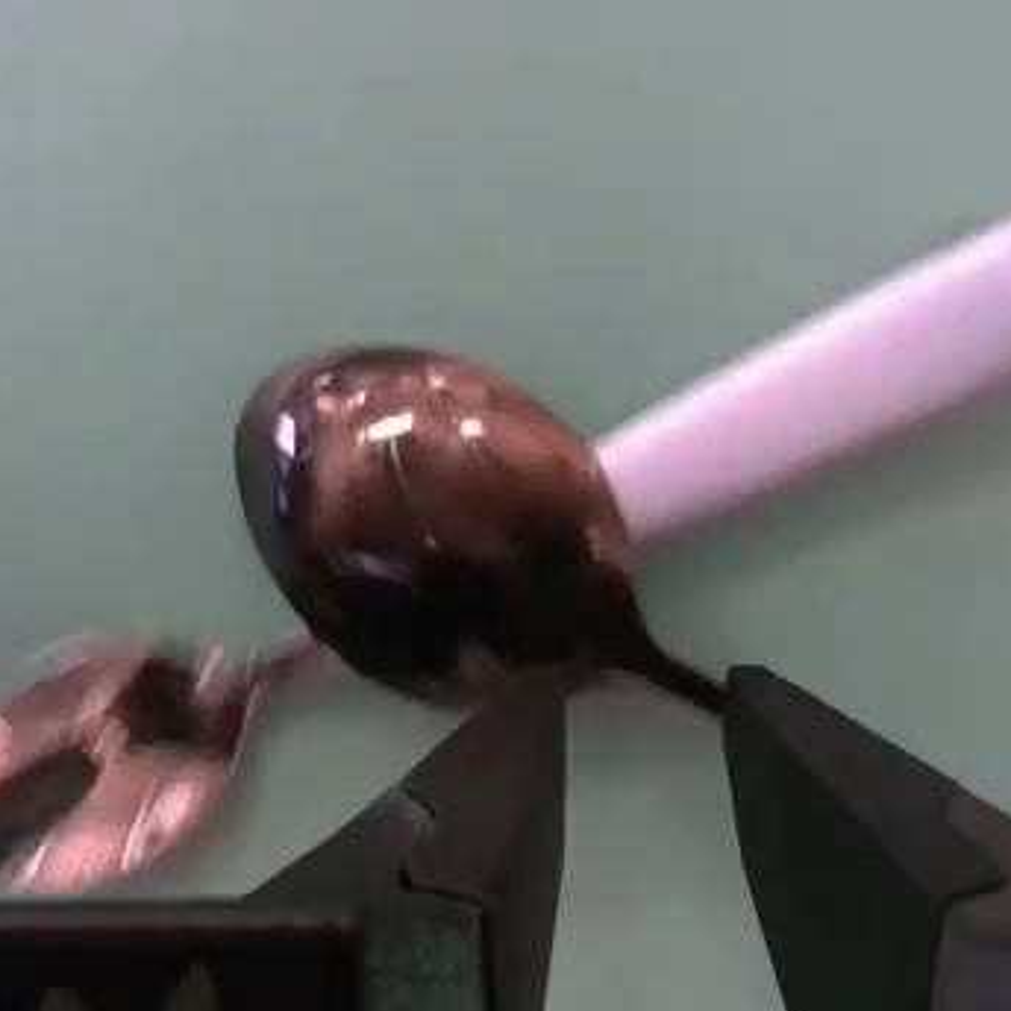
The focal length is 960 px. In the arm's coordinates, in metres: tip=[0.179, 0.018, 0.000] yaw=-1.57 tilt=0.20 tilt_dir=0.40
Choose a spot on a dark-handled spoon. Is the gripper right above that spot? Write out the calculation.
Dark-handled spoon: at (436, 559)
Spot straight below the gripper: (648, 681)
Gap right in the image ≈ -0.024 m
Gap up in the image ≈ 0.017 m
Image right, in the arm's axes = (cos(yaw), sin(yaw)) = (cos(-1.57), sin(-1.57)) = (0.001, -1.000)
Image up, in the arm's axes = (-sin(yaw), cos(yaw)) = (1.000, 0.001)
Move = gap right × image right + gap up × image up = -0.024 × (0.001, -1.000) + 0.017 × (1.000, 0.001) = (0.017, 0.024) m
Target = tip + move = (0.179, 0.018) + (0.017, 0.024) = (0.196, 0.042) m
Distance to move = √(0.017² + 0.024²) = 0.029 m
Lined up (within 0.02 m)? 0.029 ≥ 0.02, so no
